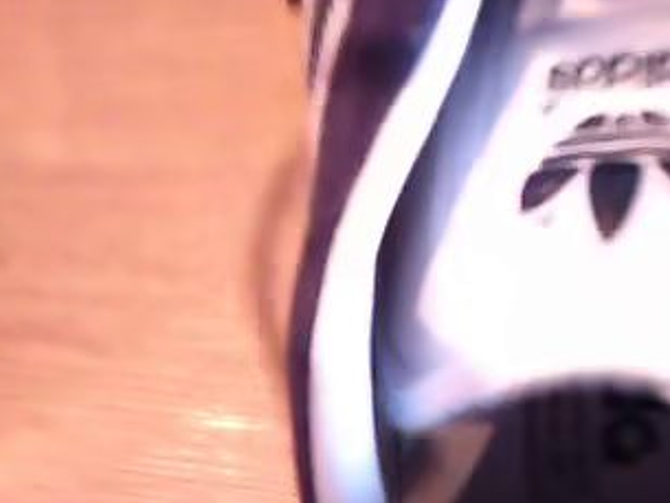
Estimate the camera's range to pixel (196, 152).
20.1 cm

What distance is there between pixel (203, 407) and pixel (31, 143)?
6.3 cm

I'd like the distance from the camera to pixel (233, 16).
19.9 cm

Estimate the distance that separates pixel (282, 359) and pixel (196, 152).
4.4 cm

